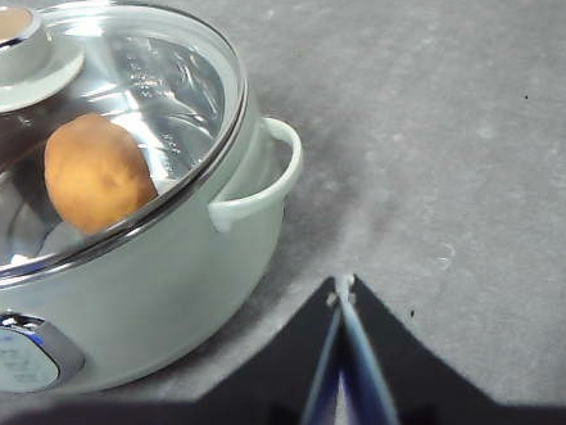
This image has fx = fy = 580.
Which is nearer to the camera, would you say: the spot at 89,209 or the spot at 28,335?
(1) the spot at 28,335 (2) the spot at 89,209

(1) the spot at 28,335

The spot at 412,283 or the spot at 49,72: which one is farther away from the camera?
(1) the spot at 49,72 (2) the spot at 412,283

(2) the spot at 412,283

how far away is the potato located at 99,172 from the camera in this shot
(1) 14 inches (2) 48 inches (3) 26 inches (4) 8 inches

(1) 14 inches

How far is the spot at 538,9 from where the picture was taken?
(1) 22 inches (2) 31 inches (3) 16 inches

(1) 22 inches

